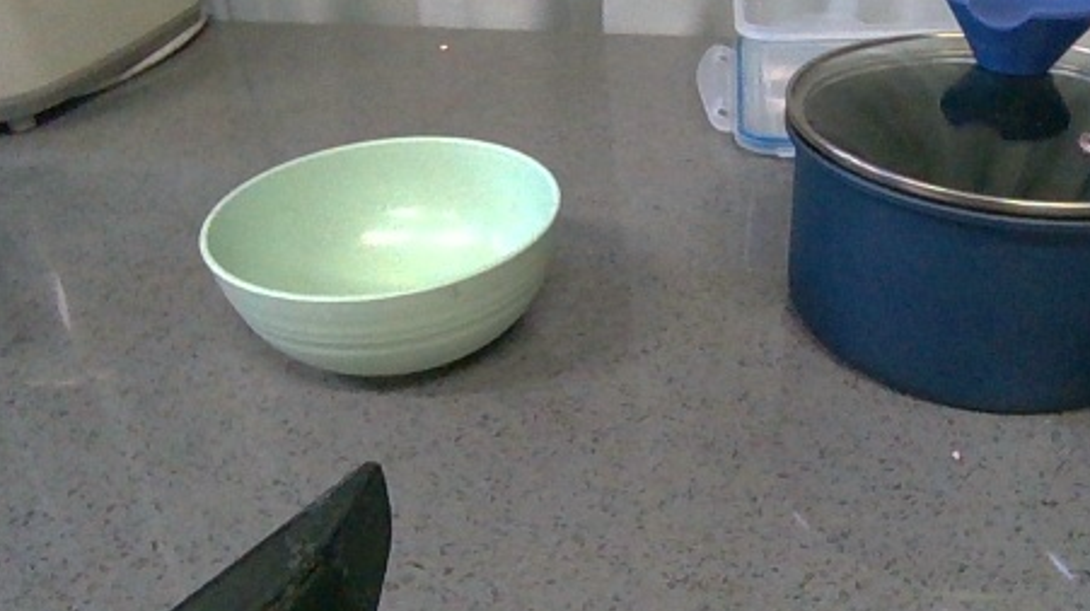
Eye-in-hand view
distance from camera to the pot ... 309 mm
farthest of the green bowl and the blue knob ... the green bowl
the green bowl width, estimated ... 114 mm
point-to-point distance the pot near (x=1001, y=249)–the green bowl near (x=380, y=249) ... 262 mm
